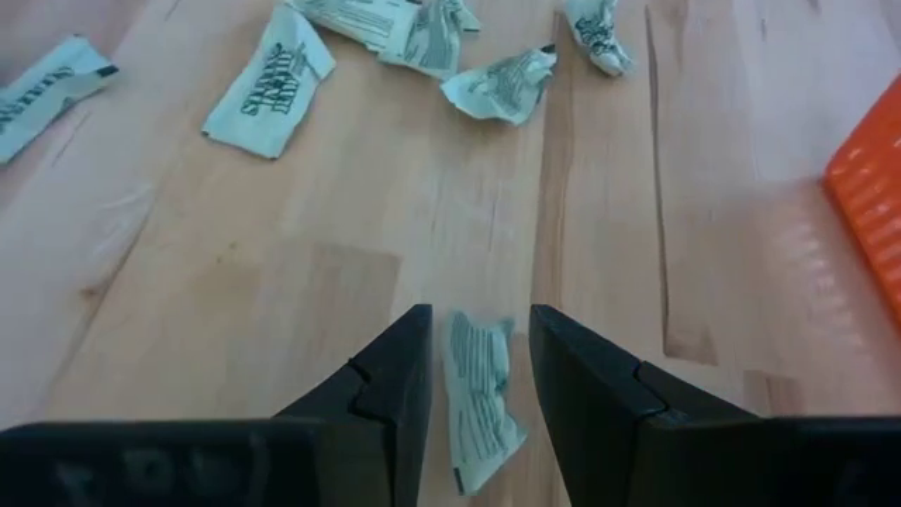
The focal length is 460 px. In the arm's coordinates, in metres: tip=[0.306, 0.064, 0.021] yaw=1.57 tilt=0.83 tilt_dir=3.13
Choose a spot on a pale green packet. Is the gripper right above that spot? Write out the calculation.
Pale green packet: pixel (486, 434)
Going straight down, the gripper lands at: (482, 359)
Error right in the picture ≈ 0.000 m
Error up in the picture ≈ -0.020 m
Picture right, in the arm's axes = (cos(yaw), sin(yaw)) = (cos(1.57), sin(1.57)) = (0.001, 1.000)
Picture up, in the arm's axes = (-sin(yaw), cos(yaw)) = (-1.000, 0.001)
Move = error right × picture right + error up × picture up = 0.000 × (0.001, 1.000) + (-0.020) × (-1.000, 0.001) = (0.020, 0.000) m
New position = tip + move = (0.306, 0.064) + (0.020, 0.000) = (0.326, 0.064) m
Length of the move = √(0.020² + 0.000²) = 0.02000 m
Lined up (within 0.02 m)? 0.02000 ≥ 0.02, so no
